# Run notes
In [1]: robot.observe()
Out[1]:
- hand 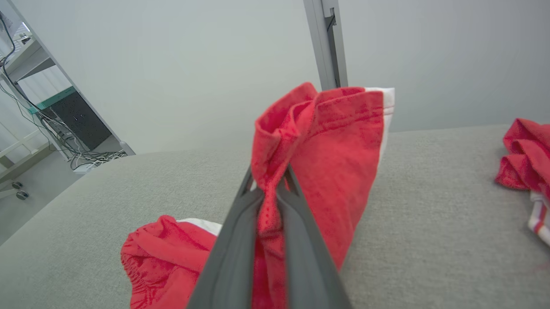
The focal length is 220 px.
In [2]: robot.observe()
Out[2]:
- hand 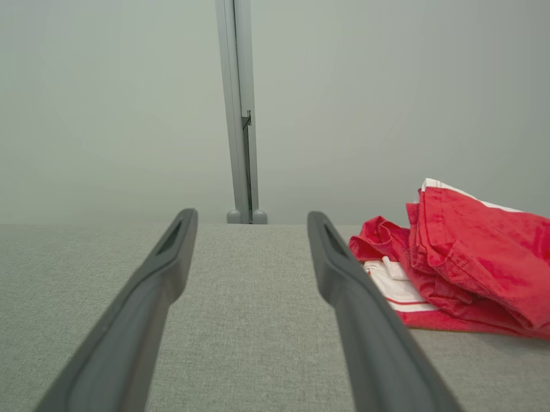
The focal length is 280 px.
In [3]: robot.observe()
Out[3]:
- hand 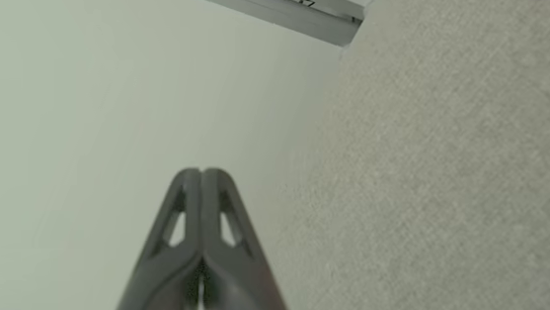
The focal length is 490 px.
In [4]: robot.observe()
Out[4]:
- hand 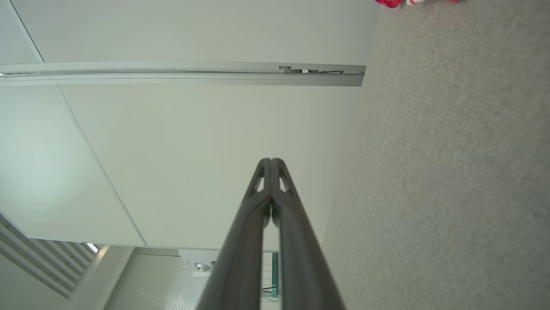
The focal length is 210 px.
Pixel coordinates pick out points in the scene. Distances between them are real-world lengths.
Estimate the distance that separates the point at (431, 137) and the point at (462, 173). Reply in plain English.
About 1.7 inches apart.
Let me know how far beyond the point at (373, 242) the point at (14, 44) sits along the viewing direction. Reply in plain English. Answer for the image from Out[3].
by 15.0 inches
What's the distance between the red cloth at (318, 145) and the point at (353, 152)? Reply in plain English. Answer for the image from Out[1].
Roughly 1.0 inches.
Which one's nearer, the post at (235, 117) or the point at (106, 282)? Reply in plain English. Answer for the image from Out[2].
The point at (106, 282) sits closer.
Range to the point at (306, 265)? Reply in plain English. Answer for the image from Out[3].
13.2 inches from the camera.
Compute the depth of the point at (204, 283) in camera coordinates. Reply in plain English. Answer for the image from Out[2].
12.6 inches from the camera.
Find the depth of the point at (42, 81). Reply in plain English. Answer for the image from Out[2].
Looks like 24.7 inches.
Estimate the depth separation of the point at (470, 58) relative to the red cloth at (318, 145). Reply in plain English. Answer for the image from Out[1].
The point at (470, 58) is farther by 11.4 inches.
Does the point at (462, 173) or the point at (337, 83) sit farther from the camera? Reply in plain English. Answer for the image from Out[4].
Probably the point at (337, 83).
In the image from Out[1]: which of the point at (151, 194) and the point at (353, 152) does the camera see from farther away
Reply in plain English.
The point at (151, 194).
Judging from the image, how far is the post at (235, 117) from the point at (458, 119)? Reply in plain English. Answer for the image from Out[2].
~19.2 inches
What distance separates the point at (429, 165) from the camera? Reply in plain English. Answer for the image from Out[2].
Close to 26.4 inches.
